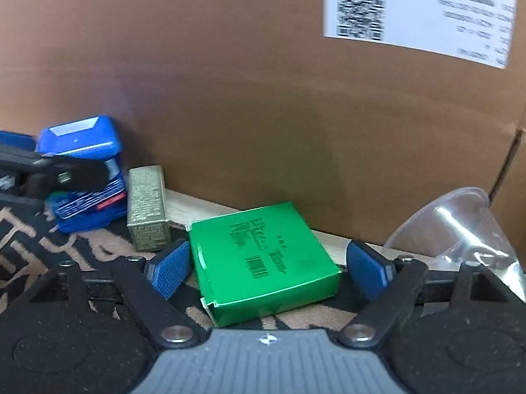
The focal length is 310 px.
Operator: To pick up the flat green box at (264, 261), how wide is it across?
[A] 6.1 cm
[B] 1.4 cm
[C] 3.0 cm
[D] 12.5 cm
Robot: [A]
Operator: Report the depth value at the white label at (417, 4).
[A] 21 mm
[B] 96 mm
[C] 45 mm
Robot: [B]
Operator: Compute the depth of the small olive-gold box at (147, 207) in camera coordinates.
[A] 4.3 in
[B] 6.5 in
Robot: [B]
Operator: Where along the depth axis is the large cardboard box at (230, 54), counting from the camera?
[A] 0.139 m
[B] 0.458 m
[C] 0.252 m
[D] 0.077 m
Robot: [A]
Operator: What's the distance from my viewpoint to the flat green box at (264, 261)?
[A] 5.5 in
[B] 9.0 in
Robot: [A]
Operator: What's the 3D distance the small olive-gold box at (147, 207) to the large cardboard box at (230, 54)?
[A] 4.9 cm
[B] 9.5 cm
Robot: [B]
